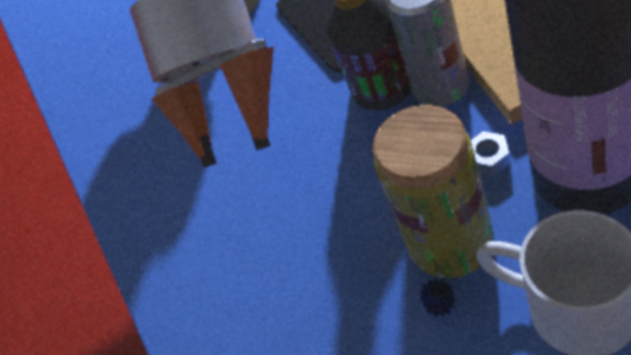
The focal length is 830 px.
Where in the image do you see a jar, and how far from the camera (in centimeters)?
(433,190), 59.5 centimeters

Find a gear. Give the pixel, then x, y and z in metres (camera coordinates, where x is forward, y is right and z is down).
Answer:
(437,298), at (0.675, 0.094, 0.095)

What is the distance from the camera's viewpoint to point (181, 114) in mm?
540

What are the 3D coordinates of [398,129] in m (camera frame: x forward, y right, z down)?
(0.611, 0.059, -0.035)

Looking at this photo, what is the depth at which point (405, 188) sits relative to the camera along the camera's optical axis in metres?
0.601

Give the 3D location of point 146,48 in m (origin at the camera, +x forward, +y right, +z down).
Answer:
(0.507, -0.106, -0.081)

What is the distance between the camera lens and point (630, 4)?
0.518 metres

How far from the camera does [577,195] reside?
2.226 feet

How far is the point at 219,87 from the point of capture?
0.902 meters

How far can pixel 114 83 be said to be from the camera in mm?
955

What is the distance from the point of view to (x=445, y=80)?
0.767 m

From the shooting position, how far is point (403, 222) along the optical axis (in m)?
0.644

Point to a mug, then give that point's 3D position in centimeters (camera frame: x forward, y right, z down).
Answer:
[577,276], at (67.0, 19.9, 7.6)

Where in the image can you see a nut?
(491,144)
